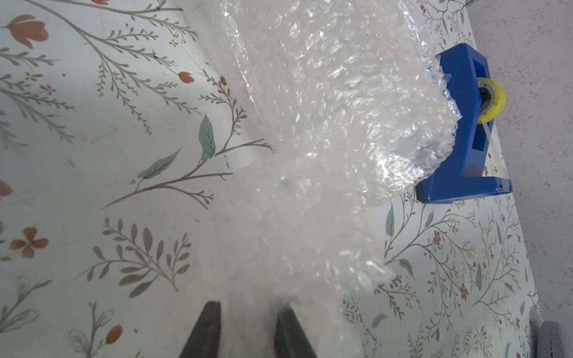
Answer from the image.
Prompt: Find the distance between the bubble wrap located at <321, 78> and the surface at <145, 147>. (in inches) Answer in JSON.
Response: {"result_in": 3.9}

Prompt: In this photo, does the surface at <144, 37> lie less than 3 inches from the point the shot was taken from? Answer in JSON.
Response: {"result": false}

Prompt: Tell me how far into the scene the surface at <473, 141> sits, measured from the camera. (in inches) Answer in JSON.
Response: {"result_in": 12.0}

Prompt: which one is more distant the surface at <296, 353> or the bubble wrap located at <321, 78>
Answer in JSON.
Response: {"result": "bubble wrap located at <321, 78>"}

